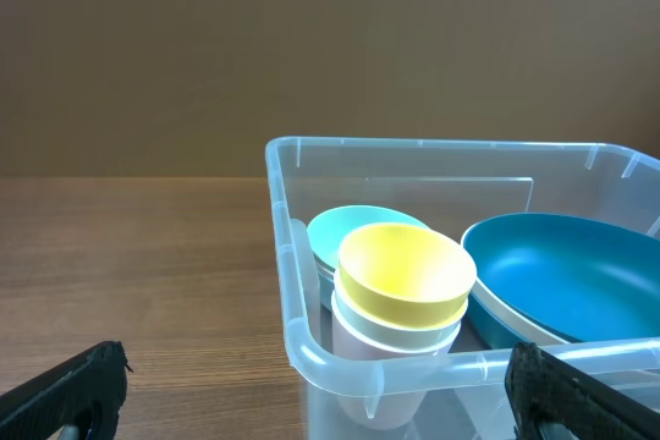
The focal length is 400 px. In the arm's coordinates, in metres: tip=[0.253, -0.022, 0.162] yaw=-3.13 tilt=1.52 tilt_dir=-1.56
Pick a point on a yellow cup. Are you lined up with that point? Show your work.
Yellow cup: at (406, 268)
Spot straight below the gripper: below the image
Offset right in the image: about 0.056 m
Offset up in the image: about 0.124 m
Image right, in the arm's axes = (cos(yaw), sin(yaw)) = (cos(-3.13), sin(-3.13)) = (-1.000, -0.012)
Image up, in the arm's axes = (-sin(yaw), cos(yaw)) = (0.012, -1.000)
Move = offset right * image right + offset up * image up = 0.056 * (-1.000, -0.012) + 0.124 * (0.012, -1.000) = (-0.055, -0.125) m
New position = tip + move = (0.253, -0.022) + (-0.055, -0.125) = (0.198, -0.147) m
Distance to move = sqrt((-0.055)^2 + (-0.125)^2) = 0.137 m
Lined up (within 0.02 m)? 0.137 >= 0.02, so no
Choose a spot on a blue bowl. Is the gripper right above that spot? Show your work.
Blue bowl: at (599, 281)
Spot straight below the gripper: below the image
Offset right in the image: about 0.270 m
Offset up in the image: about 0.225 m
Image right, in the arm's axes = (cos(yaw), sin(yaw)) = (cos(-3.13), sin(-3.13)) = (-1.000, -0.012)
Image up, in the arm's axes = (-sin(yaw), cos(yaw)) = (0.012, -1.000)
Move = offset right * image right + offset up * image up = 0.270 * (-1.000, -0.012) + 0.225 * (0.012, -1.000) = (-0.267, -0.228) m
New position = tip + move = (0.253, -0.022) + (-0.267, -0.228) = (-0.014, -0.250) m
Distance to move = sqrt((-0.267)^2 + (-0.228)^2) = 0.351 m
Lined up (within 0.02 m)? 0.351 >= 0.02, so no
